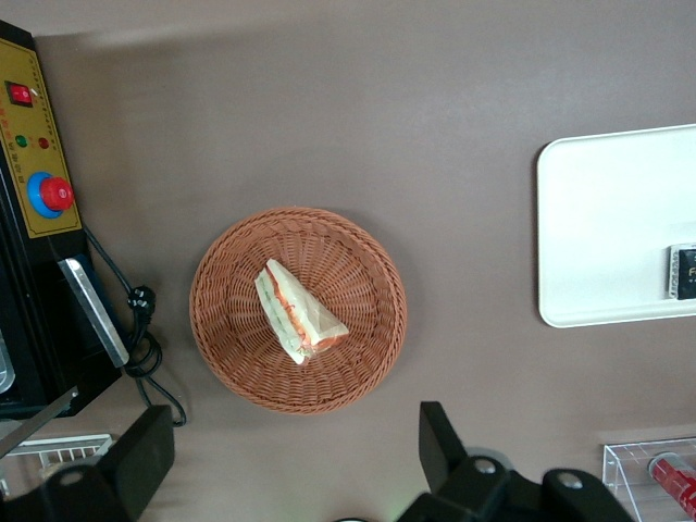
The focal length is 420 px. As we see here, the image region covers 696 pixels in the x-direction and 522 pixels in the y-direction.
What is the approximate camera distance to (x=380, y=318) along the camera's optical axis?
1.958 ft

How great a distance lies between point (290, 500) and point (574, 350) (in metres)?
0.512

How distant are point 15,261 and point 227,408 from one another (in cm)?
34.8

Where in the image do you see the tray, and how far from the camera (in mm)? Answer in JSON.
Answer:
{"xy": [608, 228], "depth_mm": 582}

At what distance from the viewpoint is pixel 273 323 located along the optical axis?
1.761 feet

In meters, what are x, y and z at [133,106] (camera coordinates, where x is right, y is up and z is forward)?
(-0.293, 0.216, 0.563)

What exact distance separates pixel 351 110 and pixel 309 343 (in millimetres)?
307

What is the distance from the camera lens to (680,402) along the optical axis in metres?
0.637

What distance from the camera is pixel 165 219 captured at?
0.595m

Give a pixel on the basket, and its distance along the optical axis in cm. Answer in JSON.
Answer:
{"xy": [234, 359], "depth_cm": 60.6}

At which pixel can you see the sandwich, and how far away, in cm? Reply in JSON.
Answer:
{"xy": [296, 313], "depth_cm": 52.1}

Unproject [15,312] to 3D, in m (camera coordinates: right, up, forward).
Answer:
(-0.381, -0.052, 0.476)

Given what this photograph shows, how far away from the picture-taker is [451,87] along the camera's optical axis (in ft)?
1.796

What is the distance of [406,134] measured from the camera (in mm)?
562

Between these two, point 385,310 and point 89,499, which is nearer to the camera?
point 89,499

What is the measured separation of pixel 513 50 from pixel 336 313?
0.418 m

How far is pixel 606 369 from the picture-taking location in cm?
63.0

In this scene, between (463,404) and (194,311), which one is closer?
(194,311)

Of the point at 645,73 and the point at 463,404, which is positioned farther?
the point at 463,404

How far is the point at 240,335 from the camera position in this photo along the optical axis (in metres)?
0.618
